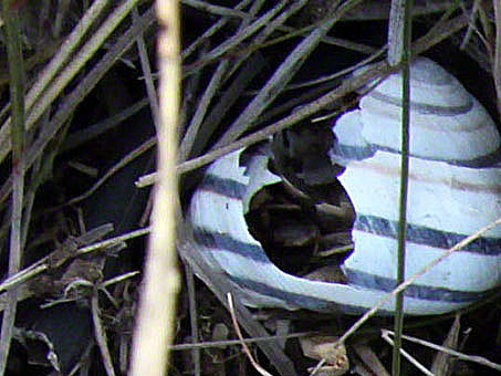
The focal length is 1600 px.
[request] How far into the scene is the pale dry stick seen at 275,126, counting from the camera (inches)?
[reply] 4
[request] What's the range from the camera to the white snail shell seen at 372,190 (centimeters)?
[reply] 10
